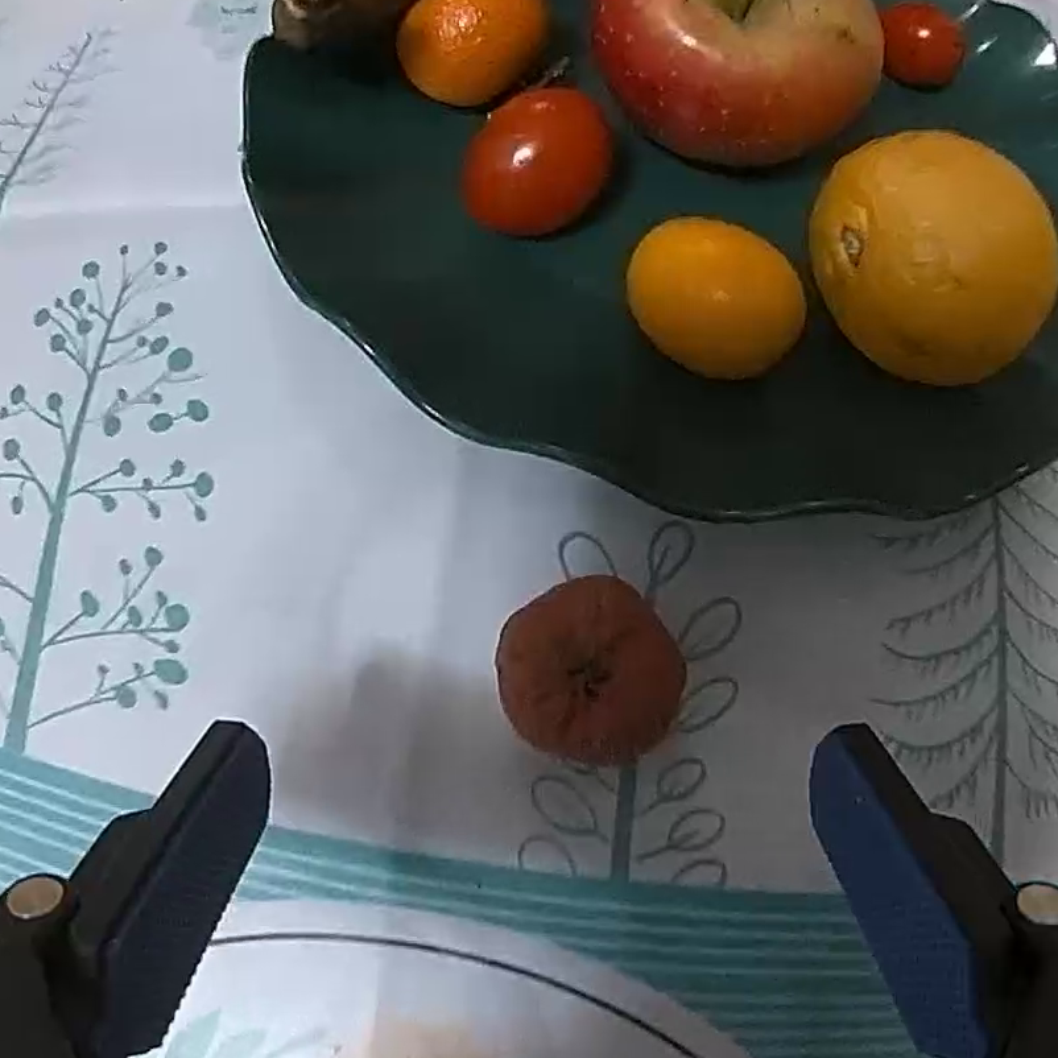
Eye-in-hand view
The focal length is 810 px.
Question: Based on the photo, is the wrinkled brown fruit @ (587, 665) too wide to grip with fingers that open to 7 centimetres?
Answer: no

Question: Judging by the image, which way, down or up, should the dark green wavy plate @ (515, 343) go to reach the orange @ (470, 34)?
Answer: up

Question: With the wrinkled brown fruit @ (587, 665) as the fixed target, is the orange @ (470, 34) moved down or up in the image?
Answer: down

